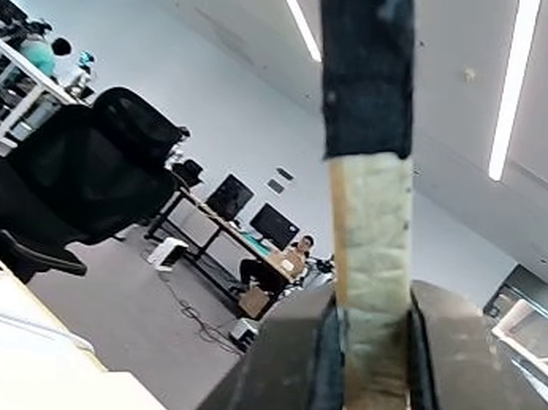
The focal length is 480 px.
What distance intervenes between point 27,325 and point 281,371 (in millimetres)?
720

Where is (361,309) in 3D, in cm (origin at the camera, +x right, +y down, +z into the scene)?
(1.5, 1.8, 8.0)

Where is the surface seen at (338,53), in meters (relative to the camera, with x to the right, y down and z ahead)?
(0.010, -0.022, 0.072)

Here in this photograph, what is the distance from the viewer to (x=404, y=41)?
0.229ft

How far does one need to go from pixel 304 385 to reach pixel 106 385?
681mm

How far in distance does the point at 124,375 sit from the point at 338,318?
711 millimetres

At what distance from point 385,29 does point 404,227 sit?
29mm

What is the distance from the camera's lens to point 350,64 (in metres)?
0.07

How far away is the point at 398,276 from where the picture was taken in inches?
3.05

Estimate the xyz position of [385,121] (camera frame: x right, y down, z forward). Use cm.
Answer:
(1.7, -1.3, 7.2)

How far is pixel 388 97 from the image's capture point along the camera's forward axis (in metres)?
0.07

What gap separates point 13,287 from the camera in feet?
2.54

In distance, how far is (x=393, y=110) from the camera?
7.2 cm

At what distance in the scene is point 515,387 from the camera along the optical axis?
2.27 inches

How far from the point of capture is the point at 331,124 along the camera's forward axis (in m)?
0.07

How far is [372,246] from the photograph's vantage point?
0.252 feet
